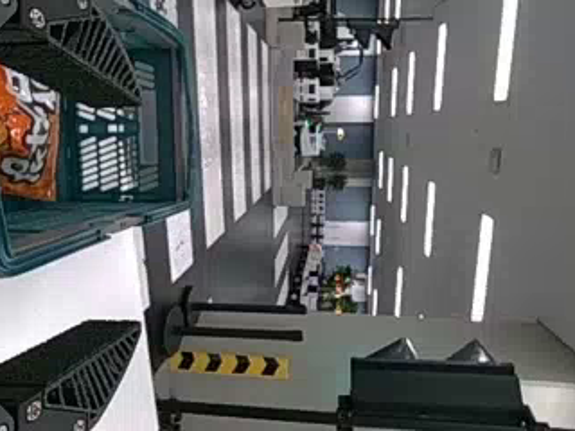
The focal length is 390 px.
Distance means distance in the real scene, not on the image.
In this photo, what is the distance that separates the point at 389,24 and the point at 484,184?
3.068 metres

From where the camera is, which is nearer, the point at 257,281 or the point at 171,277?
the point at 171,277

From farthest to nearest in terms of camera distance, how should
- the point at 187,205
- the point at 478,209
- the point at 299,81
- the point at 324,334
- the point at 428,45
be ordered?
the point at 299,81 → the point at 428,45 → the point at 478,209 → the point at 324,334 → the point at 187,205

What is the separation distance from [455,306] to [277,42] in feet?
15.369

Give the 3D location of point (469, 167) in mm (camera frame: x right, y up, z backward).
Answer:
(2171, 569, -4634)

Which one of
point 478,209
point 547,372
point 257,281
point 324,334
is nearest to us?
point 547,372

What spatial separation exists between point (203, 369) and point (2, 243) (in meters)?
2.577

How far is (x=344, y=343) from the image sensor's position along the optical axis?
2759mm

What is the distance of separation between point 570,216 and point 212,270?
9.181 feet

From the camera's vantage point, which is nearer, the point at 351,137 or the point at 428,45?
the point at 428,45

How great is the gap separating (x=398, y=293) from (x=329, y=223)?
389.5 centimetres

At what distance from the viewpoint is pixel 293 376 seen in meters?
2.527

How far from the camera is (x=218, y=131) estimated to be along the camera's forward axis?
141.07 inches

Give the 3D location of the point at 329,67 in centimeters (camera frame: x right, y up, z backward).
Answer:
(98.8, 348.5, -911.6)

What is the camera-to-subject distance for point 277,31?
6.062 metres

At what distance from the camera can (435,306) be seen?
591.8 centimetres

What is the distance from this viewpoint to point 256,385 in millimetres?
2569

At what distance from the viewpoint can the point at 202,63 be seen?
311.3 centimetres

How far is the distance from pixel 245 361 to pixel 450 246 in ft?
12.282

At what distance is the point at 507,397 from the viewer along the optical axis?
1.657 m

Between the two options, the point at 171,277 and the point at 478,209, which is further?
the point at 478,209

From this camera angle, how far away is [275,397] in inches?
100.89

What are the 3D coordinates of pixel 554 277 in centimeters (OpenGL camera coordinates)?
(195.5, -45.5, -284.4)
